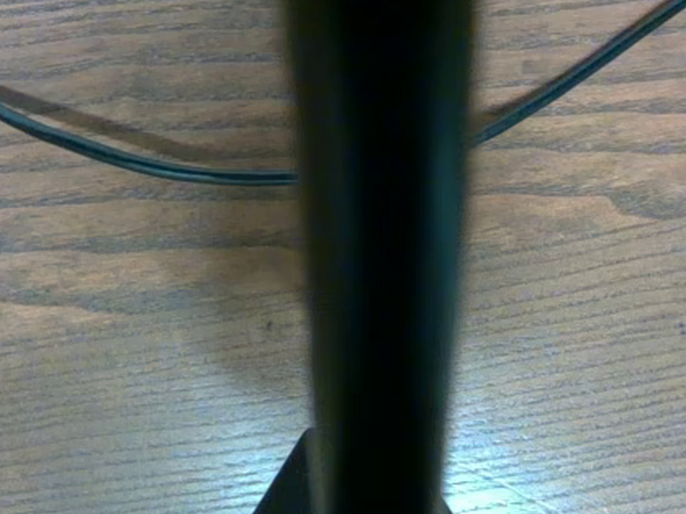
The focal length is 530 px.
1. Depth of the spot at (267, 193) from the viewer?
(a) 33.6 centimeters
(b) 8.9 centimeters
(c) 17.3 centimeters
c
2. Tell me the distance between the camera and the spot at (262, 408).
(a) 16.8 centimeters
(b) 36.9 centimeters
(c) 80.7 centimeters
a
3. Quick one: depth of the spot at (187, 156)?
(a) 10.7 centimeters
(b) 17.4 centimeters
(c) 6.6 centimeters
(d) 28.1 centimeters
b
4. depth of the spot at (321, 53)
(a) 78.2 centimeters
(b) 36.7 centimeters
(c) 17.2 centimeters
c
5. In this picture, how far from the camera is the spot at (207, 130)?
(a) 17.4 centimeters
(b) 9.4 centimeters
a
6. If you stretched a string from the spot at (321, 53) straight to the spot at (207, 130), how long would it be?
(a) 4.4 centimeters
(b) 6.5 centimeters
a
